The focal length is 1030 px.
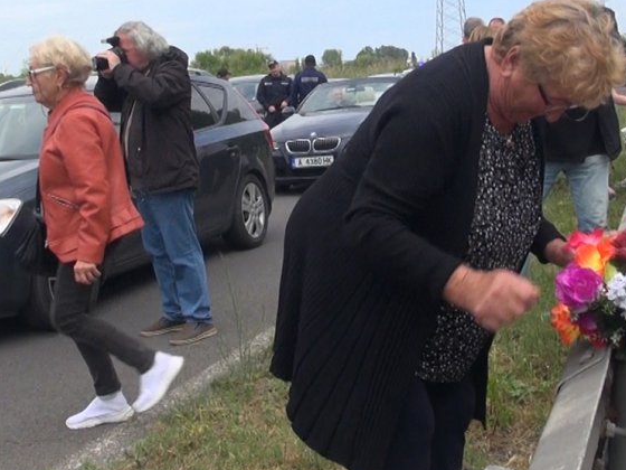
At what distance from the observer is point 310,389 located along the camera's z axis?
258cm

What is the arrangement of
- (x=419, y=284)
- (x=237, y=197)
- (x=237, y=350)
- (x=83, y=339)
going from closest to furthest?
1. (x=419, y=284)
2. (x=83, y=339)
3. (x=237, y=350)
4. (x=237, y=197)

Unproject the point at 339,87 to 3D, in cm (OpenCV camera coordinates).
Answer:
(39, -218, 1529)

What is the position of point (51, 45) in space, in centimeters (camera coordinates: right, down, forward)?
(-123, -89, 476)

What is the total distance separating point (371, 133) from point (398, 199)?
0.22 meters

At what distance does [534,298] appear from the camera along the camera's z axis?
90.9 inches

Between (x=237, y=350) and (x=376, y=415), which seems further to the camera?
(x=237, y=350)

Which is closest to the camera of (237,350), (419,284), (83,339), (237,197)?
(419,284)

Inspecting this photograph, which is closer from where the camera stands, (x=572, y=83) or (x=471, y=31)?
(x=572, y=83)

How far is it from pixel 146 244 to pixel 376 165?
13.6 ft

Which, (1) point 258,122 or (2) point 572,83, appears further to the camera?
(1) point 258,122

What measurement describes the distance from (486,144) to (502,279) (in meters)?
0.40

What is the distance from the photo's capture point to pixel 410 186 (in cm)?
231

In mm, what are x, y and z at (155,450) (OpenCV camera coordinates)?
(-658, 900, 4316)

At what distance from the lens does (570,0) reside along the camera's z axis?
240 centimetres

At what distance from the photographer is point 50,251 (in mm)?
4890

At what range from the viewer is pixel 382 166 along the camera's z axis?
233 cm

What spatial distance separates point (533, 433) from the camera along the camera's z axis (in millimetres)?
4322

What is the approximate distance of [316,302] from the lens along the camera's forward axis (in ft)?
8.38

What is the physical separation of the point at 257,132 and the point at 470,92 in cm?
709

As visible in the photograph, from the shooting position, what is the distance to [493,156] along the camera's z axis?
252 centimetres

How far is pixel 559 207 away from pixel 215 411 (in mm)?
5583

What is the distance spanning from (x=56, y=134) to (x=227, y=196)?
4.16 meters
